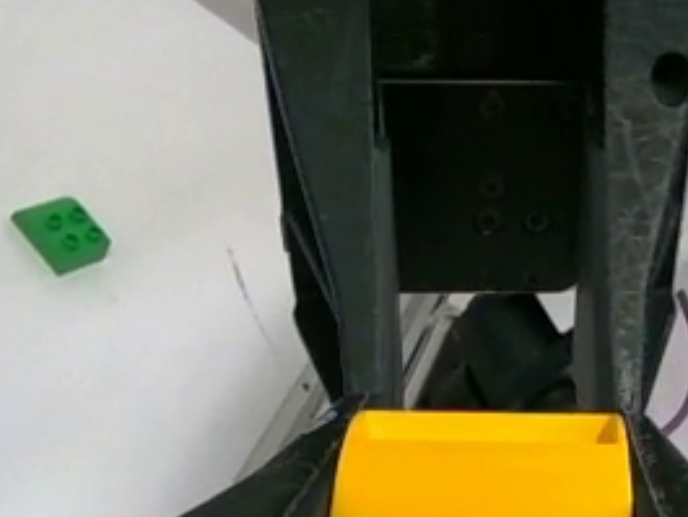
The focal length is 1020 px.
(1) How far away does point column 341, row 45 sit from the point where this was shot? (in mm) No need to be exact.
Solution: 171 millimeters
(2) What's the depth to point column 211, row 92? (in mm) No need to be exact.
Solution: 807 millimeters
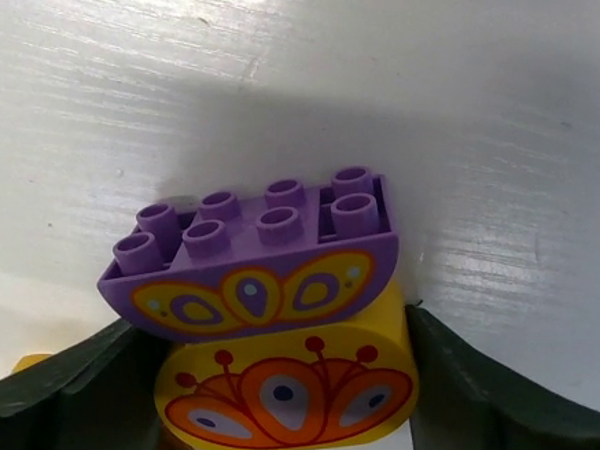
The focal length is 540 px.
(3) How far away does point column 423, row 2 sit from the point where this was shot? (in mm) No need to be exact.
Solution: 115 millimeters
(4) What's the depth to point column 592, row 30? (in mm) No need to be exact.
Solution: 115 millimeters
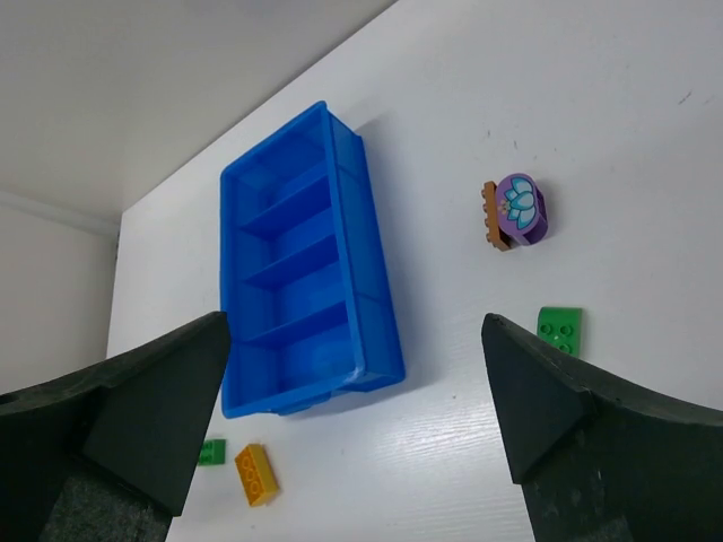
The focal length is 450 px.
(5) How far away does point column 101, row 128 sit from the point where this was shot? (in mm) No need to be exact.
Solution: 775 millimeters
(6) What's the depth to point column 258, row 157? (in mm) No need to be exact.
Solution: 604 millimeters
